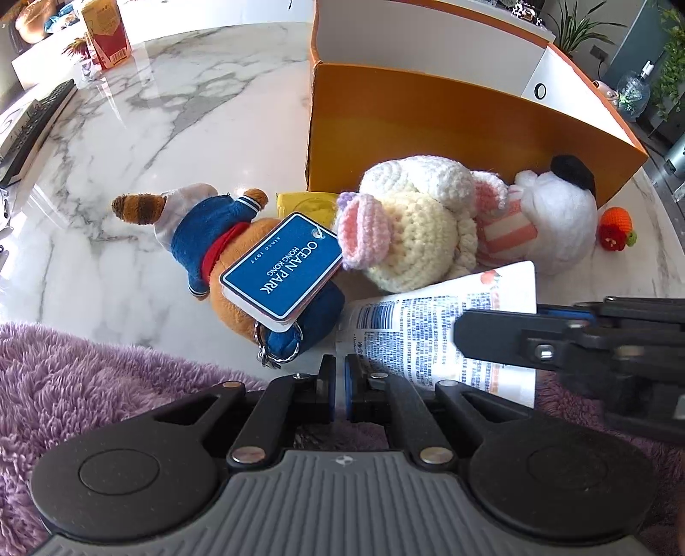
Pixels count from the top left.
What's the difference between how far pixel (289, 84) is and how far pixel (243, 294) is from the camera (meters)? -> Around 0.146 metres.
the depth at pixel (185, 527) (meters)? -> Around 0.039 metres.
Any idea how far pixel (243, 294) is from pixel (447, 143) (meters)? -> Around 0.148 metres.
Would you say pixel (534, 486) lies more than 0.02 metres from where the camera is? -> Yes.
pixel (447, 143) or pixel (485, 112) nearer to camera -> Pixel (485, 112).
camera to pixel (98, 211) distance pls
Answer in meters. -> Around 0.197 metres.
